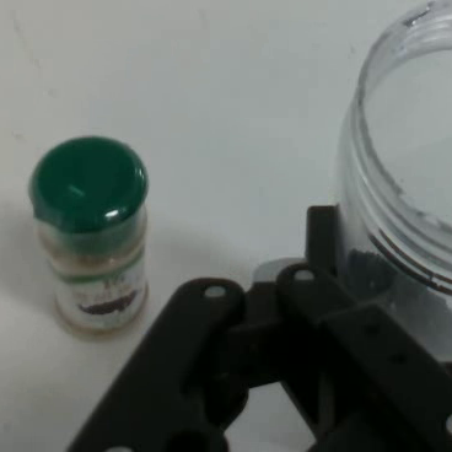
The real width of the green-capped spice bottle is roughly 0.036 m.
The green-capped spice bottle is at a depth of 0.244 m.
